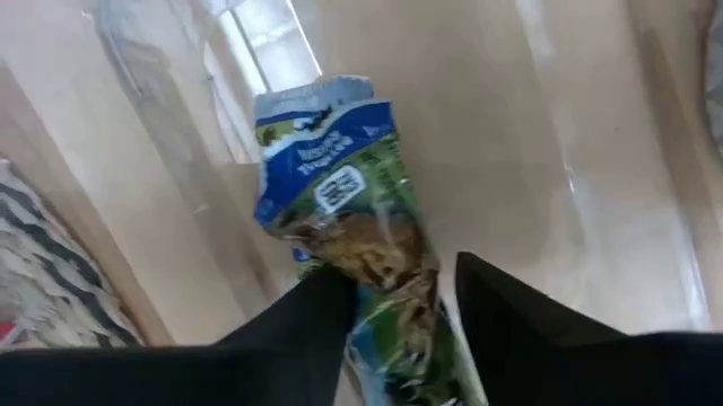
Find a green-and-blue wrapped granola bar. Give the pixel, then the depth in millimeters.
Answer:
(346, 220), 86 millimeters

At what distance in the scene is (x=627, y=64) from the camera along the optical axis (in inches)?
4.35

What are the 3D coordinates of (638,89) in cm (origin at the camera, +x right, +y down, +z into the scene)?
(8.4, -3.5, 11.2)

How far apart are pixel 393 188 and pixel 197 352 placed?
60 mm

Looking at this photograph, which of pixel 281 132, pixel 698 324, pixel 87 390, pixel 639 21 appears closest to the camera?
pixel 87 390

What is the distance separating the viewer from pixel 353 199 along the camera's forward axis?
86 mm

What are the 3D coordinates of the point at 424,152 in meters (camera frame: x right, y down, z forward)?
(0.018, -0.016, 0.116)

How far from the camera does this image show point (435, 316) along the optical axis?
0.094 m

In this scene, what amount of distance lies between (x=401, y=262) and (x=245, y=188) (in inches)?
2.30

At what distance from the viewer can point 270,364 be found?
0.149 ft

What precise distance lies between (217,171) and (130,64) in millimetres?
40

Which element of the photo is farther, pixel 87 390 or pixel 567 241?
pixel 567 241

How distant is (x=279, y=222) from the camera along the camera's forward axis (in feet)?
0.290

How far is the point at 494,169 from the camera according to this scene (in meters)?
0.117

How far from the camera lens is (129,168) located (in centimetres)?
11.6

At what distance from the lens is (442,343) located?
9.5 cm

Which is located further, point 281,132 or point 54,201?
point 54,201

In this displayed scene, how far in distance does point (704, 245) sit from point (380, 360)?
0.388ft
